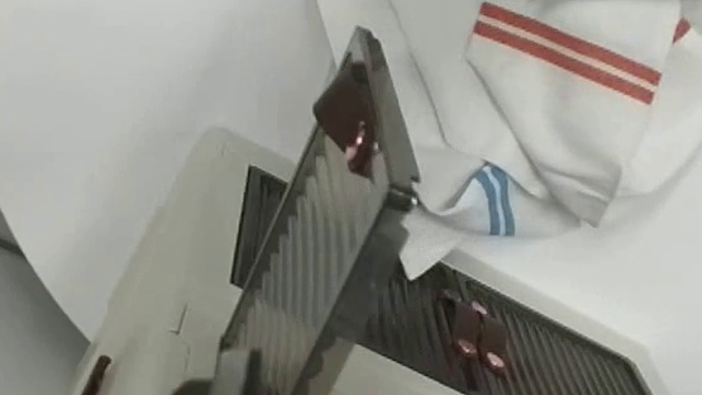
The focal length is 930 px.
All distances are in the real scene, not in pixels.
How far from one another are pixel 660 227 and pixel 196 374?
52.8 centimetres

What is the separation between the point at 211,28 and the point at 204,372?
0.360 m

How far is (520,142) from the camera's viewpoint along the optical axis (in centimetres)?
73.1

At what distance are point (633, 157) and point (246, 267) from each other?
323mm

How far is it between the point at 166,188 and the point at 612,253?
414 millimetres

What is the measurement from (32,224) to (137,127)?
0.444ft

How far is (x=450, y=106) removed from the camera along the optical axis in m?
0.727

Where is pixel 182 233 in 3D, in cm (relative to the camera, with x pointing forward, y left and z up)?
(64.3, 11.7, -2.5)

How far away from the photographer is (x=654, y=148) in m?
0.745

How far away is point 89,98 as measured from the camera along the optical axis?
785 mm

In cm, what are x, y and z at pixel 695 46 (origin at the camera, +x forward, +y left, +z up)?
(70.5, -25.4, 11.1)

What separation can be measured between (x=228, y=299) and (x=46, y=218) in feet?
1.058

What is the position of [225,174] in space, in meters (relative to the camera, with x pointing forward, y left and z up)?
(0.736, 0.099, 0.018)

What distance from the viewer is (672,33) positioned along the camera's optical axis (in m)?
0.696

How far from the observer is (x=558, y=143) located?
2.371 ft

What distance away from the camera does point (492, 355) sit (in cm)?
70.4

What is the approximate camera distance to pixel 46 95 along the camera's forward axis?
784mm

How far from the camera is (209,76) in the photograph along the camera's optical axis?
2.561 feet
